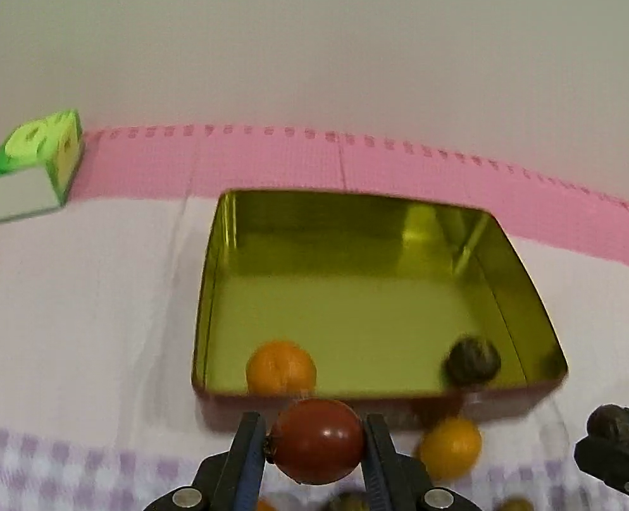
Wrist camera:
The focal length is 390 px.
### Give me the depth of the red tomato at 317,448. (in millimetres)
The depth is 97 mm.

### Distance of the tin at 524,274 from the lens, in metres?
Depth: 0.270 m.

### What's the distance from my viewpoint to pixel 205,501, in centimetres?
It's about 6.7 cm away.

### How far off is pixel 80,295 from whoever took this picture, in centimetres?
I'd estimate 26.8 cm.

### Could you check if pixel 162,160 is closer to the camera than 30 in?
Yes.

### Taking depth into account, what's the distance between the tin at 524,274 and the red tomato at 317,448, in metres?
They're about 0.241 m apart.

